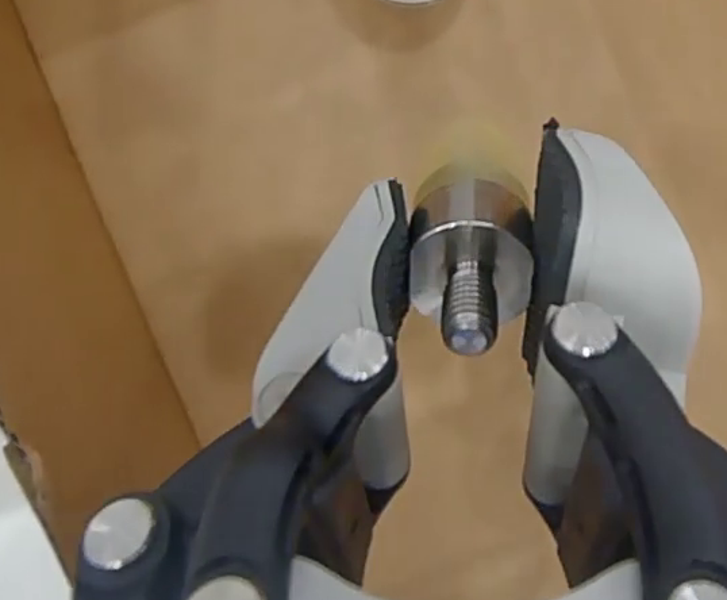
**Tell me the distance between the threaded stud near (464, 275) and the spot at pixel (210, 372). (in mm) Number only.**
108

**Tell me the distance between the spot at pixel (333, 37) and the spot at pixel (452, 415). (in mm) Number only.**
115

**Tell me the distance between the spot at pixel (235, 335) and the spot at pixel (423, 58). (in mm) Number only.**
96

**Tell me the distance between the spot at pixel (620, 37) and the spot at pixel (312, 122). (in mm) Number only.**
95

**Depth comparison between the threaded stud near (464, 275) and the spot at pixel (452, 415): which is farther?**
spot at pixel (452, 415)

